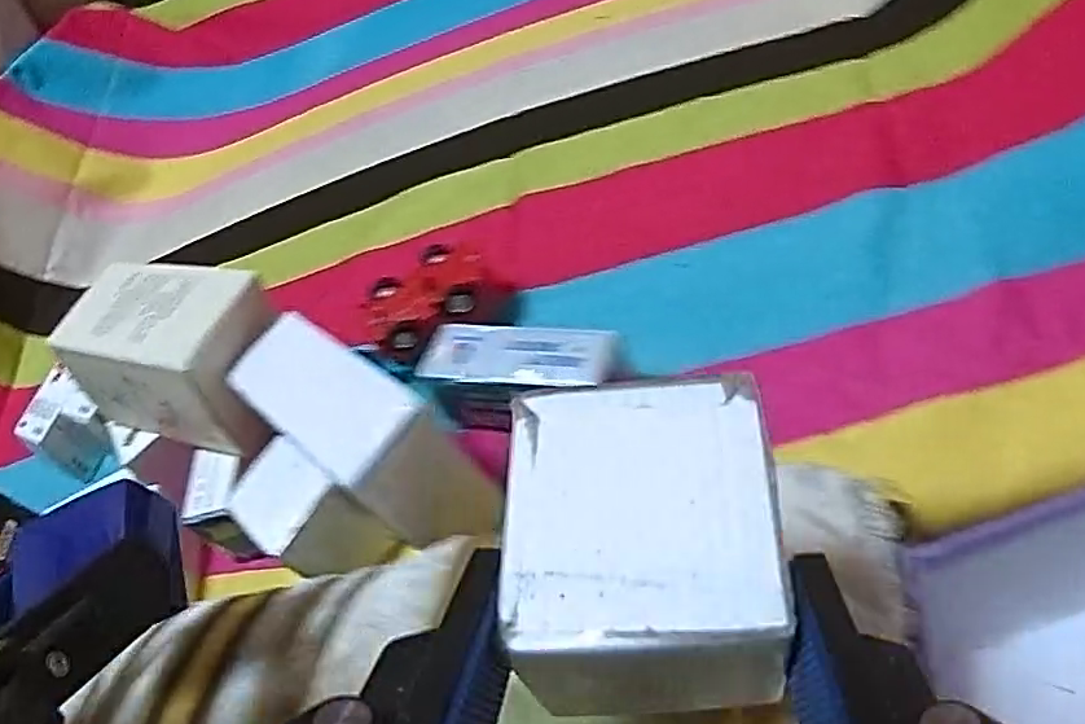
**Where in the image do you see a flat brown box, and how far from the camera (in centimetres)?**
I can't find the flat brown box in this picture.

**Determine the physical width of the white box near 638,540. A rough figure will do.**
4 centimetres.

